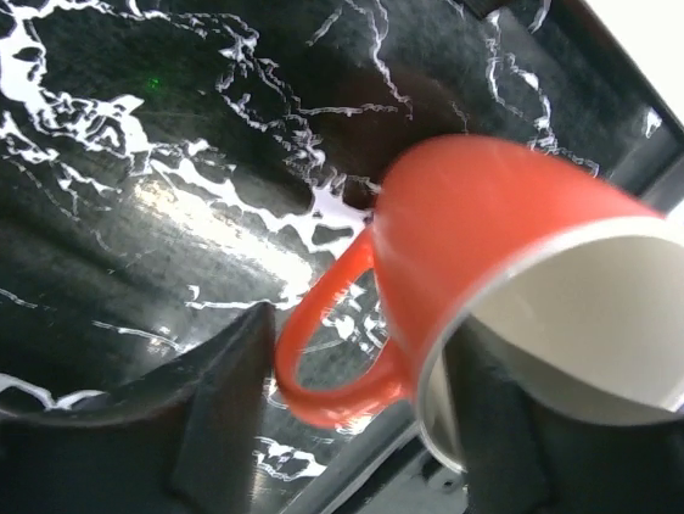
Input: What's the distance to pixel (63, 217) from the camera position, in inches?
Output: Looks like 7.1 inches.
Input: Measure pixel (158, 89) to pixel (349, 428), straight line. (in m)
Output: Close to 0.194 meters.
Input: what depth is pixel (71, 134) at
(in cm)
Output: It's 16.7 centimeters away.
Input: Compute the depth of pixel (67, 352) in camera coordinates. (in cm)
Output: Estimated at 21.1 centimeters.
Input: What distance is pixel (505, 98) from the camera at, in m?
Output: Roughly 0.184 meters.
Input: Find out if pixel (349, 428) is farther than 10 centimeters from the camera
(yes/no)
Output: Yes.
